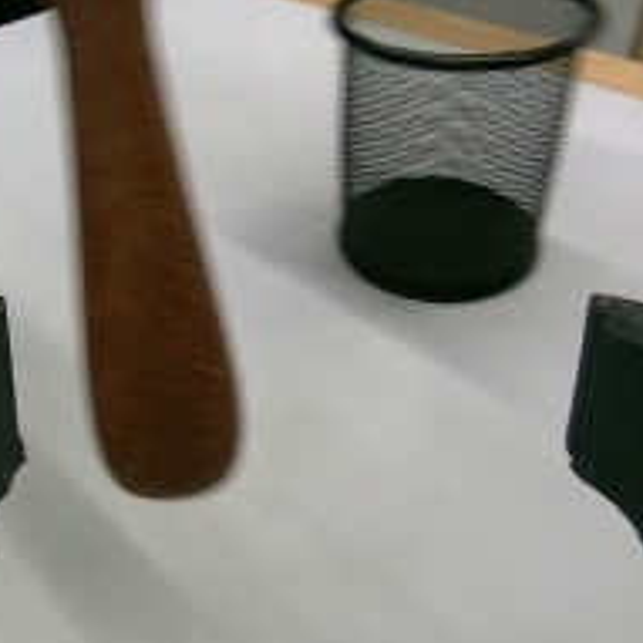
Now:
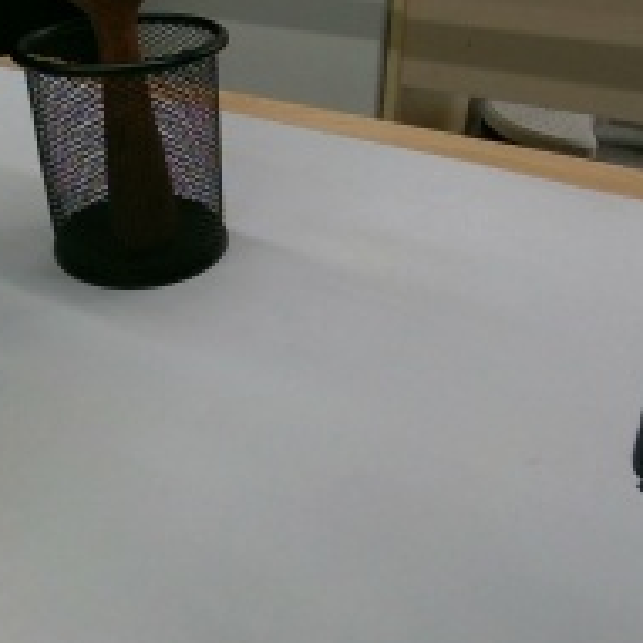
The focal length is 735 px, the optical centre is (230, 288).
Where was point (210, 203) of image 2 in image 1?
[529, 210]
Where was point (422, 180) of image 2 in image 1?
out of view
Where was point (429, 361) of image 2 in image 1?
out of view
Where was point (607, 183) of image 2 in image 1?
out of view
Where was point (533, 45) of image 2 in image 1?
out of view
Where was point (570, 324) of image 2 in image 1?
out of view
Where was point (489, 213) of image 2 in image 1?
out of view
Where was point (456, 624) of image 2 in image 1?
out of view
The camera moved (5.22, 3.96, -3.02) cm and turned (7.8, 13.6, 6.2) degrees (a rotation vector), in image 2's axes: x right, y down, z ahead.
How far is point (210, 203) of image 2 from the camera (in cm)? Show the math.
In image 1: (529, 210)
Lens distortion: small
With the camera's turn undone = (529, 210) rotated by (-7.8, -13.6, -6.2) degrees = (335, 292)
Disparity in x = 335 − 210 = 125 px
Pixels from centre = 335 − 230 = 105 px
Depth = (focal length × move right − pixels from centre × move ahead) / disparity = (735 × 5.22 − 105 × (-3.02)) / 125 = (3836.7 − (-317.1)) / 125 = 4153.8 / 125 = 33.2 cm
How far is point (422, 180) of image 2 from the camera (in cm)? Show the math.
In image 1: out of view, so can't triangulate
Depth ≈ 41.4 cm
